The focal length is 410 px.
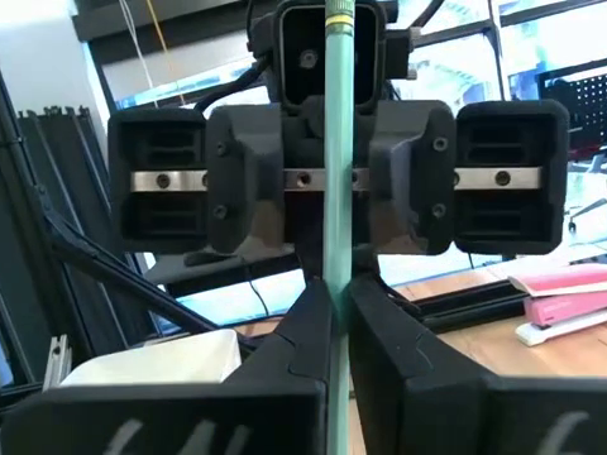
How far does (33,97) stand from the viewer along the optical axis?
2.634 m

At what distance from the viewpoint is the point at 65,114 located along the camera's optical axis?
2.716 m

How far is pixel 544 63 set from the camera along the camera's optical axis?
10.295ft

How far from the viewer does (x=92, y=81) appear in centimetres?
291.8

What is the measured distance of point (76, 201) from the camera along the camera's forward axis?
2.724 m

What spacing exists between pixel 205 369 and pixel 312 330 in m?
0.449

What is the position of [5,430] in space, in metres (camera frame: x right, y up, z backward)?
(-0.026, -0.018, -0.036)

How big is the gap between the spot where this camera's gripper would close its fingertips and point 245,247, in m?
0.065

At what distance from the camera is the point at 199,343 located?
0.483 meters

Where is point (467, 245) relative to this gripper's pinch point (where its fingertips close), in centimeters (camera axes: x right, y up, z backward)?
(5.5, 1.1, -5.5)

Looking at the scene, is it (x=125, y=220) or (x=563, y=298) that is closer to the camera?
(x=125, y=220)

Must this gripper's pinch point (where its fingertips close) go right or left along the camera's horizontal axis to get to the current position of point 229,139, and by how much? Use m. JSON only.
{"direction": "left", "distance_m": 0.038}

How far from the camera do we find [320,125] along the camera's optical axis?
0.163 metres

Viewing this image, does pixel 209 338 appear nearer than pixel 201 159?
No

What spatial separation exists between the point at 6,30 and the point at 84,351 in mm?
2933

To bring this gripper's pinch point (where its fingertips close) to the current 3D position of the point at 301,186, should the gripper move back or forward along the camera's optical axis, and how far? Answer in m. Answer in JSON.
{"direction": "forward", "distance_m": 0.051}

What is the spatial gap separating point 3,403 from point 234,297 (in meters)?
0.409

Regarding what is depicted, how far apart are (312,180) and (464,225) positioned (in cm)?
6.3

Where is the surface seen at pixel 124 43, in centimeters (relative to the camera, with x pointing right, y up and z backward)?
(-127.7, 131.2, -289.8)

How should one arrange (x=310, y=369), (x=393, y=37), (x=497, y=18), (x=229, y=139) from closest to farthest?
1. (x=310, y=369)
2. (x=229, y=139)
3. (x=393, y=37)
4. (x=497, y=18)

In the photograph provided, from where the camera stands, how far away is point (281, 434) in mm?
36

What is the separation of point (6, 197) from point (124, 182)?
42.3cm

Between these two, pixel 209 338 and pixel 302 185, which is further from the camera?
pixel 209 338

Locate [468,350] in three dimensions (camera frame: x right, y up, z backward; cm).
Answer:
(19.2, -14.3, -47.5)

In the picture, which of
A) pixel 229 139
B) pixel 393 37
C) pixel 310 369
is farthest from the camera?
pixel 393 37

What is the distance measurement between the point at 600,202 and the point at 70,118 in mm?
3882

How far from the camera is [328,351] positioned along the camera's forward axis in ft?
0.223
